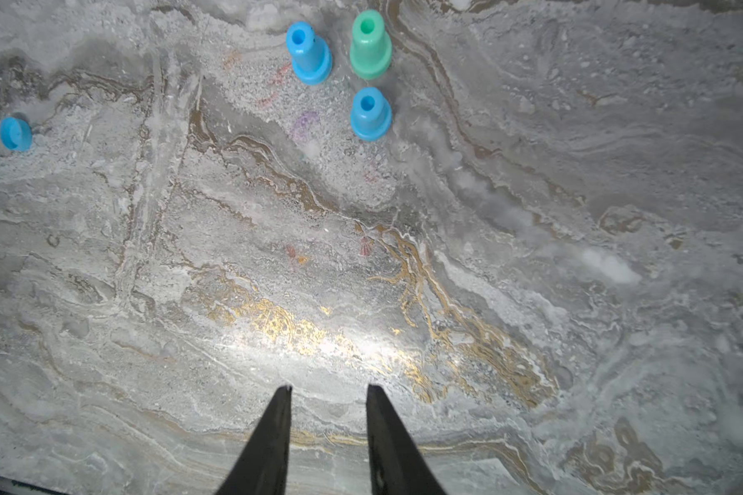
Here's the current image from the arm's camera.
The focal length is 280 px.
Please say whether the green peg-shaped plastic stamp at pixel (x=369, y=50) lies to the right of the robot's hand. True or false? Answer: True
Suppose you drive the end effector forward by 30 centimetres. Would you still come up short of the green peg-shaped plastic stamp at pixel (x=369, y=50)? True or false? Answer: False
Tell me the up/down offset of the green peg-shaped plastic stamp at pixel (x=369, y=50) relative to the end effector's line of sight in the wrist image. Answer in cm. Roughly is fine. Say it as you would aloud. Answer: Up eleven centimetres
